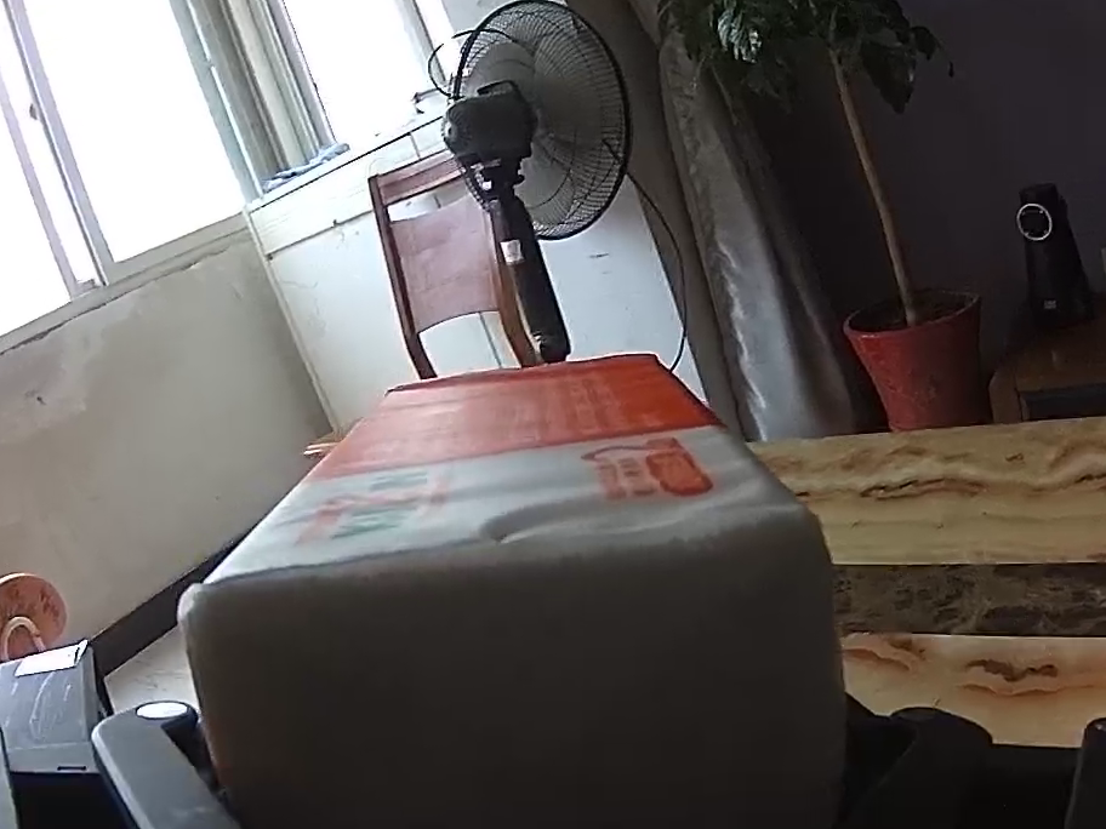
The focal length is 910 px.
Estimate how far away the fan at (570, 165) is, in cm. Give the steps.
True size ≈ 27.3 cm
Edges: (483, 204), (629, 140)
Apparent size = √((629 − 483)² + (204 − 140)²) = 159 px
Distance = focal length × true size / apparent size = 910 × 27.3 / 159 = 156.2 cm
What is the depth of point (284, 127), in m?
2.830
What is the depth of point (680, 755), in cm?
7.9
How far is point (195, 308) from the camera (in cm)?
263.8
